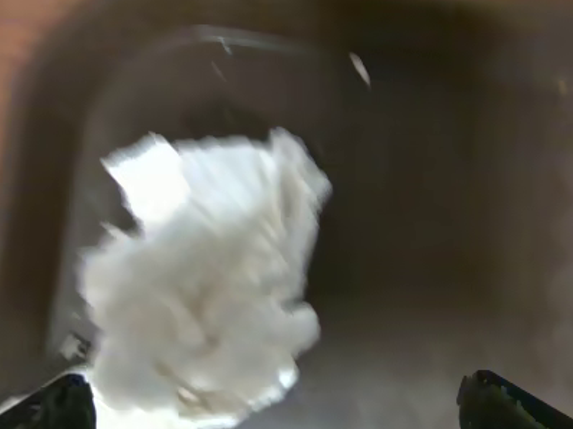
Find the left/right offset of the crumpled white tissue @ (206, 284) relative to the tips of the gripper. Reply in plain English.

The TCP must translate sideways to align with the crumpled white tissue @ (206, 284), by 0.013m to the left.

What's the range from the camera to the crumpled white tissue @ (206, 284)? Reply in plain English.

Along the camera's viewing axis, the crumpled white tissue @ (206, 284) is 0.095m out.

Which vertical way does the arm shift, in its camera's picture, to aim straight at the crumpled white tissue @ (206, 284)? Reply in plain English.

The gripper, to aim squarely at the crumpled white tissue @ (206, 284), must move in the image up.

